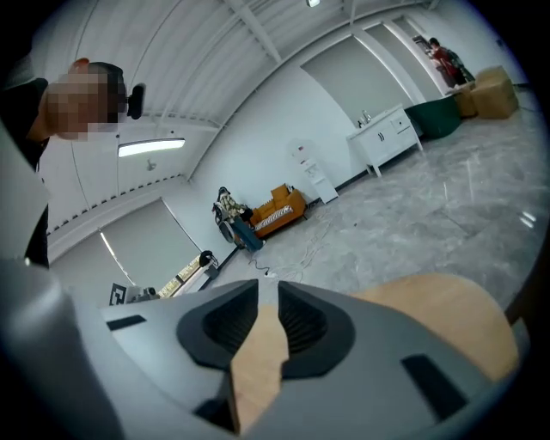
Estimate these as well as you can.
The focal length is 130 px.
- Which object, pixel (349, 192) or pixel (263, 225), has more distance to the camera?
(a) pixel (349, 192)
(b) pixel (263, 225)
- b
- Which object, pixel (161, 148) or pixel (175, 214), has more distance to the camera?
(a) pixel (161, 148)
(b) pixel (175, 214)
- b
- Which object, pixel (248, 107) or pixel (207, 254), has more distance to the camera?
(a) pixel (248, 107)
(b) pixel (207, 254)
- b
